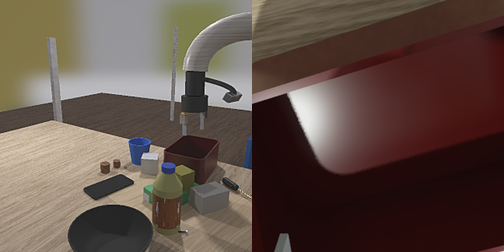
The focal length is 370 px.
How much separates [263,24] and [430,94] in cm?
12.3

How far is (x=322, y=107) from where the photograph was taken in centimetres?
26.7

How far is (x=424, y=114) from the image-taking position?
27.0cm

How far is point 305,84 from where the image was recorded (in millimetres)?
170

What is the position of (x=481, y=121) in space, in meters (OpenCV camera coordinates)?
(0.077, -0.003, 0.273)

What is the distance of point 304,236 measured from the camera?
0.899ft

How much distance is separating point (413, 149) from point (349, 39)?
0.102 metres

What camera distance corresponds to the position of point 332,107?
26.7 cm

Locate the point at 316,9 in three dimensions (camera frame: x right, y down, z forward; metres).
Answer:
(-0.040, -0.076, 0.243)

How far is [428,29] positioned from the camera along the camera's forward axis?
0.180 meters

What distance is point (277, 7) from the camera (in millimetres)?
242

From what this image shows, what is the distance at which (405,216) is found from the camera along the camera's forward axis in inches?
10.28

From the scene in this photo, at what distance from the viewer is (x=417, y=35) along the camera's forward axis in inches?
6.83

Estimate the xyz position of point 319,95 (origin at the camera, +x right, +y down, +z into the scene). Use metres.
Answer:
(-0.042, -0.022, 0.263)
